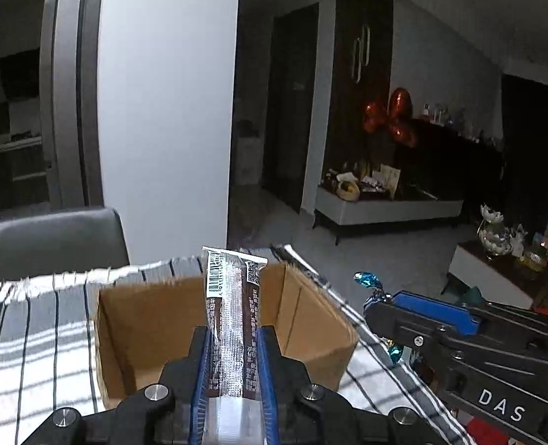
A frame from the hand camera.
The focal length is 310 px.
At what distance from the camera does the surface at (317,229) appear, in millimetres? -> ~2728 millimetres
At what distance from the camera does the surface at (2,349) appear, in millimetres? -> ~309 millimetres
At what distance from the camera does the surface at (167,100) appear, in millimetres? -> ~1168 millimetres
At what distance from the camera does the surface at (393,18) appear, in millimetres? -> ~2262 millimetres
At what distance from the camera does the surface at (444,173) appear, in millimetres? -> ~3029 millimetres
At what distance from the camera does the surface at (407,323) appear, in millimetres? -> ~136 millimetres
